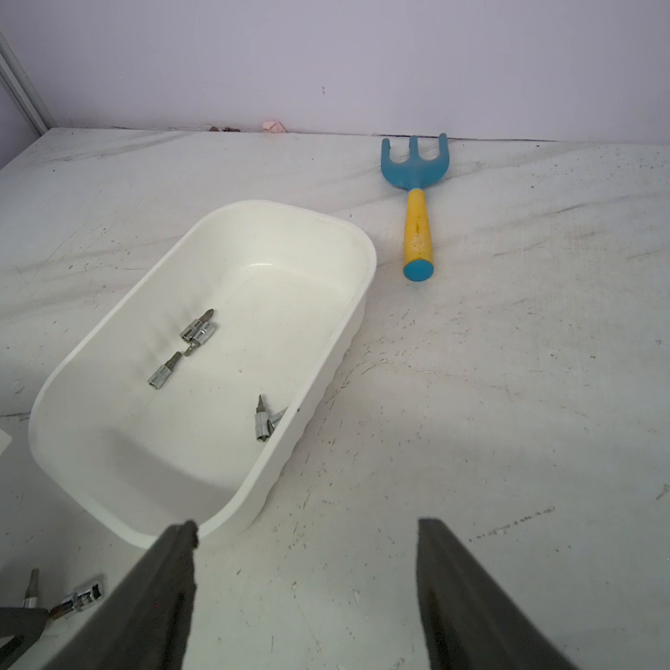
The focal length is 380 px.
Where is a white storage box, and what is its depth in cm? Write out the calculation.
Pixel: (159, 456)
Edges: (108, 526), (284, 205)
Size in pixels = √((284 - 108)² + (526 - 205)²) = 366 px
Actual size ≈ 25.0 cm
Depth = focal length · actual size / size in pixels = 380 · 25.0 / 366 = 26.0 cm
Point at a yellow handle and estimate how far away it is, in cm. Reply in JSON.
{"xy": [416, 226], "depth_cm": 34.2}
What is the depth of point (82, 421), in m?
0.271
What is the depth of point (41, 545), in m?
0.254
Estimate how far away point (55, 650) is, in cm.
21.8
